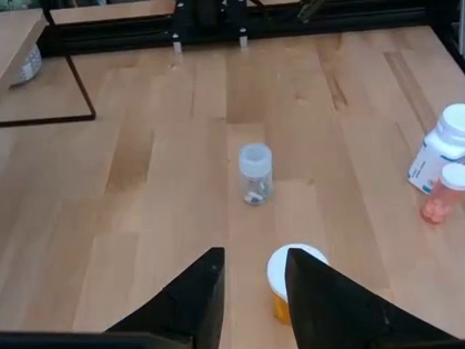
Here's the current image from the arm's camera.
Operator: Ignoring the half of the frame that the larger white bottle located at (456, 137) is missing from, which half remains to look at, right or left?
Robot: right
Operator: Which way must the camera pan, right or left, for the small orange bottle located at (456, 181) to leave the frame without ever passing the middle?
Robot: left
